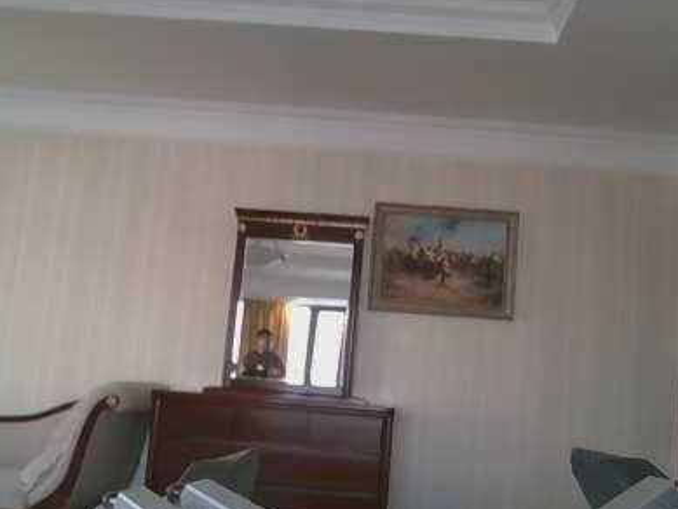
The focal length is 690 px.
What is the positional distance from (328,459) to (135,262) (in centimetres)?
159.1

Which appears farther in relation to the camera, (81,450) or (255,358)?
(255,358)

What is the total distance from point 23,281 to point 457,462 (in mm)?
2592

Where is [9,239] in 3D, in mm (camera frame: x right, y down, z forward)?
(-1845, -77, 3962)

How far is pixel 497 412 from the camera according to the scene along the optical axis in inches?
141.50

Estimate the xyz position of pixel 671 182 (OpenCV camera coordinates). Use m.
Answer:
(1.860, -0.405, 3.760)

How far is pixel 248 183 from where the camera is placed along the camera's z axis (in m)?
3.932

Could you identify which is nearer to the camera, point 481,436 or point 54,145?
point 481,436

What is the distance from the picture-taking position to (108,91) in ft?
13.001

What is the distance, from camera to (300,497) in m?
3.127

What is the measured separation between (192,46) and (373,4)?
2.945 ft

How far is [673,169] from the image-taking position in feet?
12.376

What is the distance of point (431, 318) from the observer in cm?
371.7

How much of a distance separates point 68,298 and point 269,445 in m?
1.504

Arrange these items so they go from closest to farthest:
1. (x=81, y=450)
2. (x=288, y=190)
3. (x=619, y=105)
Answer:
(x=81, y=450), (x=619, y=105), (x=288, y=190)

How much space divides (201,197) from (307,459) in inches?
63.44

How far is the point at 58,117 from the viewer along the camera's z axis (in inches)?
160.13

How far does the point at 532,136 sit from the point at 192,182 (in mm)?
1927

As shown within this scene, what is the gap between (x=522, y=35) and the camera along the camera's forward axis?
292.8 centimetres

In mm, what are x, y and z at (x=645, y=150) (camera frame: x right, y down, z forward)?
(1723, -582, 3802)

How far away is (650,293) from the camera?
365.8cm

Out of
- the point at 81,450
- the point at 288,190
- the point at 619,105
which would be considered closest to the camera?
the point at 81,450
